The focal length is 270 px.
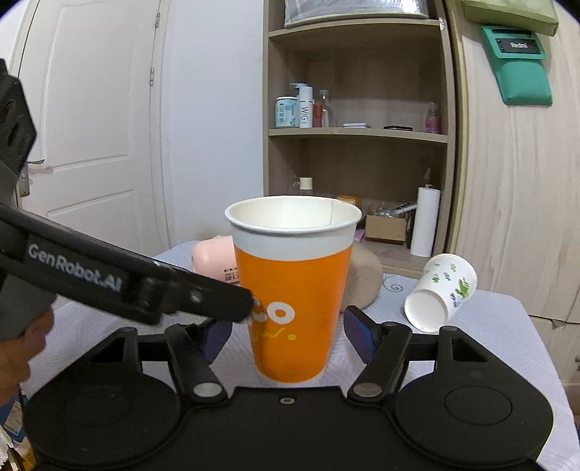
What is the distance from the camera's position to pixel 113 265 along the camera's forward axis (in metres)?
0.065

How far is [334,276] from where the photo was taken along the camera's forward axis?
0.485 ft

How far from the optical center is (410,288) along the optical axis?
329mm

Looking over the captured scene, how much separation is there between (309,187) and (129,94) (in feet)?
3.482

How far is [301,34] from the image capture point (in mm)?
558

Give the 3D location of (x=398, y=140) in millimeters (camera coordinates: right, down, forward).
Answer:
(310, -310, 672)

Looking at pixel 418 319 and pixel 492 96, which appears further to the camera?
pixel 492 96

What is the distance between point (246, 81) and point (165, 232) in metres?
0.927

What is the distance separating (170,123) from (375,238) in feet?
3.995

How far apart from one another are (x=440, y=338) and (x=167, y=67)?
1.651 metres

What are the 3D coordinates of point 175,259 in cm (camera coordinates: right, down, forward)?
(-18.5, 1.6, 41.8)

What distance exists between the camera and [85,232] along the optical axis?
989 mm

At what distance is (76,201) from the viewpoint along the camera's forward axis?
916 millimetres

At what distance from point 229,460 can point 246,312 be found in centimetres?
8.5

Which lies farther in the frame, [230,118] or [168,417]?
[230,118]

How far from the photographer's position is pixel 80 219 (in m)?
0.953

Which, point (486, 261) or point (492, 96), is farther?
point (486, 261)

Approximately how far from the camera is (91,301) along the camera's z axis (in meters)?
0.063

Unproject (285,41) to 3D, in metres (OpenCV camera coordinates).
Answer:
(-0.009, -0.601, 0.603)

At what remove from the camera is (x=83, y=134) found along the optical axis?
86.2 centimetres

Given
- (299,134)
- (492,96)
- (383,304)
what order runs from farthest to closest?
(299,134) > (492,96) > (383,304)

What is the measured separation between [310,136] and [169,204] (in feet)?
3.364

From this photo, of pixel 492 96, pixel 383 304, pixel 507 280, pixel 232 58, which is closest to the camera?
pixel 383 304
